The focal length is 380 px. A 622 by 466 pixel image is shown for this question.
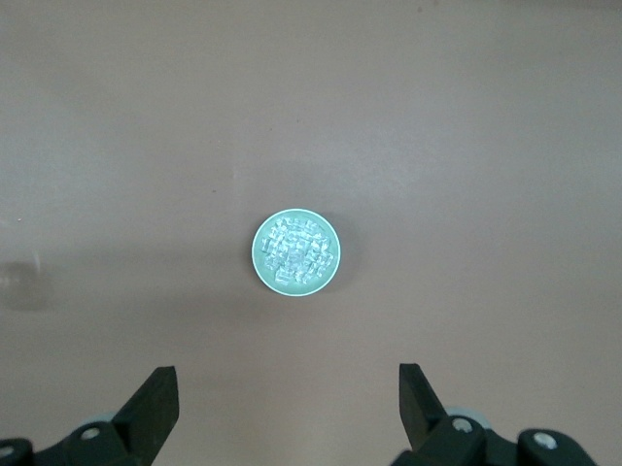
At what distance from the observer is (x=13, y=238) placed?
0.615m

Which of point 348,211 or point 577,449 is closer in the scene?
point 577,449

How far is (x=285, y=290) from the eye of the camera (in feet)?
1.951

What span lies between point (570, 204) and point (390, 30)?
0.416 m

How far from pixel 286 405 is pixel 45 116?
62.3 cm

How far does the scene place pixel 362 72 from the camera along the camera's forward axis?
23.73 inches

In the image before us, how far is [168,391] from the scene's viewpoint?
14.1 cm

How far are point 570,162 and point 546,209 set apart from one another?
86mm

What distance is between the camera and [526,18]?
23.63 inches

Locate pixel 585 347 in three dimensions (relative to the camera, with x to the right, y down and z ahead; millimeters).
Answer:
(475, 197, 650)

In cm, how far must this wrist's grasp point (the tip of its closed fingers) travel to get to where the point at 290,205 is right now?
46.9

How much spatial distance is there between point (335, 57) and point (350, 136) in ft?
0.416

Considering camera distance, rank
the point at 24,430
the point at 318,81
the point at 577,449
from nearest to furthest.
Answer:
1. the point at 577,449
2. the point at 318,81
3. the point at 24,430

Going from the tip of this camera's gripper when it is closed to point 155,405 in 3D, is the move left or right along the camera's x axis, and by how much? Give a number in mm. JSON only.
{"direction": "left", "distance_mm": 43}

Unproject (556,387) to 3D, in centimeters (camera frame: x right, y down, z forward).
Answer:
(42.8, 27.1, 65.6)

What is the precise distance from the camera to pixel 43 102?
1.960ft

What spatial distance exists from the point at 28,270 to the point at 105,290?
0.429 feet

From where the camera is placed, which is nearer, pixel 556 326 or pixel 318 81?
pixel 318 81

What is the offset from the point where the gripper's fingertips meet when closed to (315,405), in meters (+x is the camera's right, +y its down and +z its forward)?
(0.015, 0.237, 0.487)

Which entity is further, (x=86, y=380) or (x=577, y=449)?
(x=86, y=380)

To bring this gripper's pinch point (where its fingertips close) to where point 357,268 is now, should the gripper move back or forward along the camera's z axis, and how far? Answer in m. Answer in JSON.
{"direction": "forward", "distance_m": 0.466}

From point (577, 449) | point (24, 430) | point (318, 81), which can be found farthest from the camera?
point (24, 430)

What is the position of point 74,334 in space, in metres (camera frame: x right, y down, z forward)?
(-0.404, 0.169, 0.631)

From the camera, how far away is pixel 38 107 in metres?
0.598

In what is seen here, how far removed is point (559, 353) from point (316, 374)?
0.426m

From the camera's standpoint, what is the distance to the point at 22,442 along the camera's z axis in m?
0.098

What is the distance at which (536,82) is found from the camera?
609 millimetres
